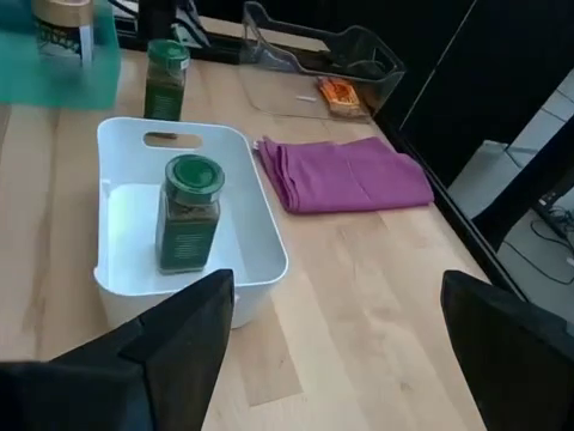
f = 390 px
> Give me the position of the green lid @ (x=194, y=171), taking the gripper's closed fingertip point as the reference, in cm along the camera axes (x right, y down, z forward).
-9.1, -5.3, 18.4
